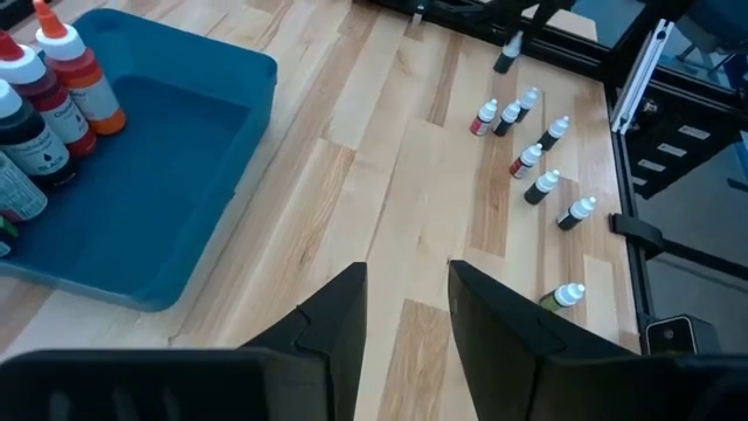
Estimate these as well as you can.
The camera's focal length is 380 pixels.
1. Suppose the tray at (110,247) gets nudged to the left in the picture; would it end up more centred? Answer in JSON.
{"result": "no"}
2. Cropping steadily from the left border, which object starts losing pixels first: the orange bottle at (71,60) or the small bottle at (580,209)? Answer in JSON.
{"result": "the orange bottle"}
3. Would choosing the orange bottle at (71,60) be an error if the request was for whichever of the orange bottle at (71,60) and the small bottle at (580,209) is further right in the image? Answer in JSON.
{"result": "yes"}
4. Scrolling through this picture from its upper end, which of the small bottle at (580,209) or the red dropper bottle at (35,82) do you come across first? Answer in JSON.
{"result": "the red dropper bottle"}
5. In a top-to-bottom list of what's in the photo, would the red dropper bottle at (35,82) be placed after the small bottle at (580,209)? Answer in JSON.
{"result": "no"}
